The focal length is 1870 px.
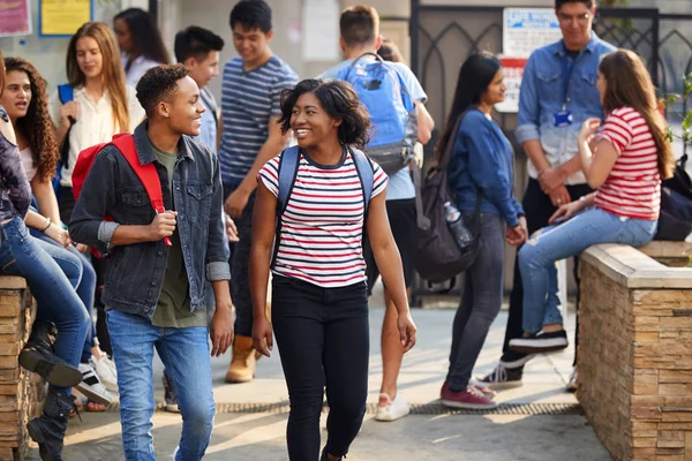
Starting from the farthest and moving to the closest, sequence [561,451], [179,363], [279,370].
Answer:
1. [279,370]
2. [561,451]
3. [179,363]

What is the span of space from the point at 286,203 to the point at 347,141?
17.0 inches

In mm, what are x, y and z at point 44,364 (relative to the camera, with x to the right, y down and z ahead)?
(-1282, 571, 7955)

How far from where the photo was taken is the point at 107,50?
970 centimetres

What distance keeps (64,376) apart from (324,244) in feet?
4.94

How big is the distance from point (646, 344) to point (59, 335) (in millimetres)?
2584

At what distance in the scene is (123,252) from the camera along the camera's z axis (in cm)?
684

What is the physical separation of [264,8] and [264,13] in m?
0.04

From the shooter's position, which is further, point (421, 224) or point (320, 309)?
point (421, 224)

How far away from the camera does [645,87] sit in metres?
9.44

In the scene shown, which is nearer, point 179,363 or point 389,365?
point 179,363

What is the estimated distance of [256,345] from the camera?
23.7 feet

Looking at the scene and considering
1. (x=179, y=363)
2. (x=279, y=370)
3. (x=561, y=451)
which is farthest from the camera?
(x=279, y=370)

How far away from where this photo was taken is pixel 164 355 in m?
6.99

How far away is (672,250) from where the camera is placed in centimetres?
995

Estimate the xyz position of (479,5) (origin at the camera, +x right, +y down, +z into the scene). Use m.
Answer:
(0.99, -1.68, 13.96)

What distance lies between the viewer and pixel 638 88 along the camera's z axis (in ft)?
30.8

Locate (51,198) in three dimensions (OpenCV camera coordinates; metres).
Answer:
(-1.38, -0.15, 8.77)

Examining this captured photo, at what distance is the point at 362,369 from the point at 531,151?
3.65 m

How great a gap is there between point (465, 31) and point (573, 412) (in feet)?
15.6

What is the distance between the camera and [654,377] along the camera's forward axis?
8.12 m

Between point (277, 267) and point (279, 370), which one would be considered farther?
point (279, 370)

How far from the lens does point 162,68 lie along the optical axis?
6937mm
